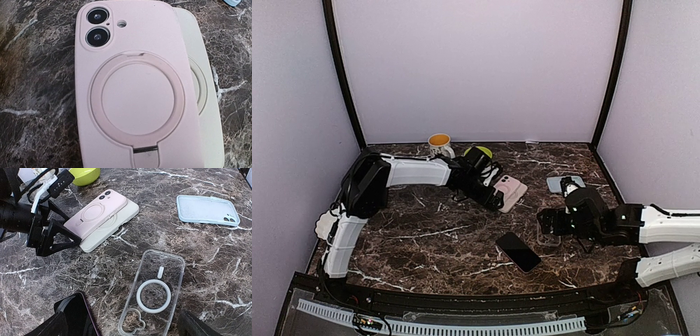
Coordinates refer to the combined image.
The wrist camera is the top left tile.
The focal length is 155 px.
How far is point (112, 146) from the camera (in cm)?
8.4
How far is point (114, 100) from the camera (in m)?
0.087
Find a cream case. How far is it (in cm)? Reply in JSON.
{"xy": [208, 110], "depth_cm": 11.0}
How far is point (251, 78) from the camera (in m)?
0.142
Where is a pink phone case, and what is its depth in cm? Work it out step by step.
Pixel: (135, 97)
Endpoints: (76, 110), (195, 98)
Apparent span = √((195 - 76)² + (110 - 98)²) = 120 px
Physical span ≈ 7.3 cm
Distance = focal length × physical span / apparent span = 155 × 7.3 / 120 = 9.4 cm
